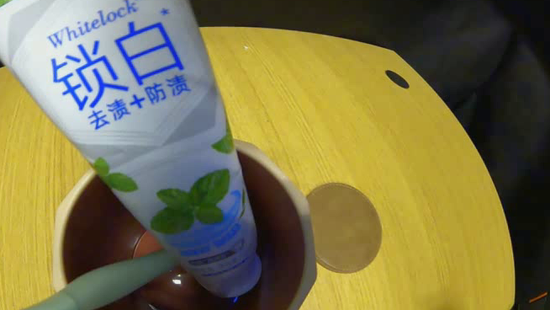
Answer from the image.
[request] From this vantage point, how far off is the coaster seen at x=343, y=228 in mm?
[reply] Somewhere near 231 mm.
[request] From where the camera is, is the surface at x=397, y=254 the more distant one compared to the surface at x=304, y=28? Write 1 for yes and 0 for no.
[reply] 0
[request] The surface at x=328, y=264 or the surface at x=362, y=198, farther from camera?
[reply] The surface at x=362, y=198 is further.
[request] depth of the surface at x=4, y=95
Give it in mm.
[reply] It's roughly 209 mm from the lens.
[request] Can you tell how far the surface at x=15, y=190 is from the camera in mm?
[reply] The surface at x=15, y=190 sits about 155 mm away.
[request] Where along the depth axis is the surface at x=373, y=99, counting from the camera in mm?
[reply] Its depth is about 363 mm.
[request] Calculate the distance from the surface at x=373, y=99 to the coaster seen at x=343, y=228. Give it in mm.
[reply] It comes to 225 mm.
